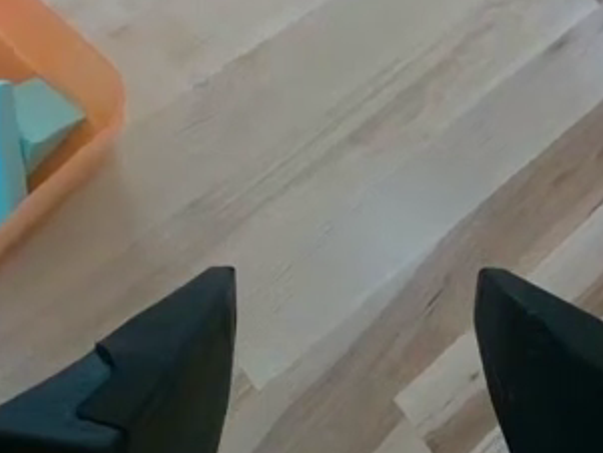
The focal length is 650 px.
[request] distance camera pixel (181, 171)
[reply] 311 mm from the camera.
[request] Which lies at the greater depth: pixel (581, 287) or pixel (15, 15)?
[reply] Pixel (581, 287) is more distant.
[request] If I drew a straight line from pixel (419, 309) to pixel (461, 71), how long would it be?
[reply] approx 133 mm
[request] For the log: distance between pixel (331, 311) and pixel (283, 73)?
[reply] approx 123 mm
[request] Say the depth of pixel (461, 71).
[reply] 354 mm.
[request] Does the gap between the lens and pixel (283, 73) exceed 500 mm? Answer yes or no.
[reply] No
